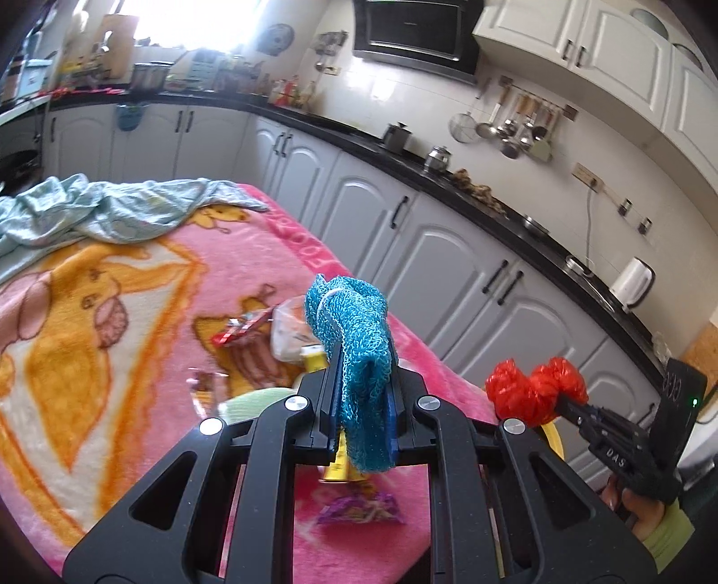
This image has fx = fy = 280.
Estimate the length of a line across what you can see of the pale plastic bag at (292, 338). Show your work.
True size ≈ 6.7 cm
Endpoints: (280, 304), (301, 364)
Size in the image = √((301 − 280)² + (364 − 304)²) = 64 px
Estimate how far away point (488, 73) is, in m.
1.024
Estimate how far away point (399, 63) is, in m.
1.268
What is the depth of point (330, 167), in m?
1.098
